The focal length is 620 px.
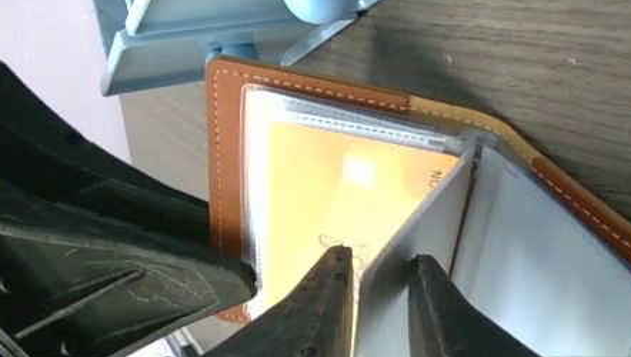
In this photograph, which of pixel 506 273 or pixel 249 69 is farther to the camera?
pixel 249 69

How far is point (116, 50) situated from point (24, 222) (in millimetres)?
58

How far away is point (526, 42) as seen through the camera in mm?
147

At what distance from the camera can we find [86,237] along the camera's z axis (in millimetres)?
197

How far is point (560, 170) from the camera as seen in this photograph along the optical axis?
14.4cm

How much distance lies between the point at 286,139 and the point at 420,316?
0.086m

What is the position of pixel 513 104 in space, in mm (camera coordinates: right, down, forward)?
(51, -19, 156)

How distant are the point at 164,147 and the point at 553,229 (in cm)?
41.5

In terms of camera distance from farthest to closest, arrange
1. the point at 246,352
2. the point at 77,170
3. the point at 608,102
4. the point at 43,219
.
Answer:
the point at 77,170 → the point at 43,219 → the point at 608,102 → the point at 246,352

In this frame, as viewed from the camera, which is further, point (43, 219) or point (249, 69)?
point (43, 219)

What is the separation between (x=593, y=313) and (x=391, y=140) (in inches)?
2.59

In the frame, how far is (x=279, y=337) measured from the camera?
0.090 metres

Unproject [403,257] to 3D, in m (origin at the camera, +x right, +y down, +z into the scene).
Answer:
(0.019, 0.017, 0.131)

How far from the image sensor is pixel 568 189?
0.141 metres

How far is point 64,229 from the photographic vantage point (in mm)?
197

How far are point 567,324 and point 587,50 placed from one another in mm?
64

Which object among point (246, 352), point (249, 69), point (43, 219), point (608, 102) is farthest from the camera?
point (43, 219)

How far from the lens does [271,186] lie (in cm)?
18.4

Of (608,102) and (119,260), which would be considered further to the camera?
(119,260)

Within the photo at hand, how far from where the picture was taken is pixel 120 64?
0.206 meters

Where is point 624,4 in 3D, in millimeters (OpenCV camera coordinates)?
(64, -36, 121)

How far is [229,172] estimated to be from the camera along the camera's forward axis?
0.191 metres
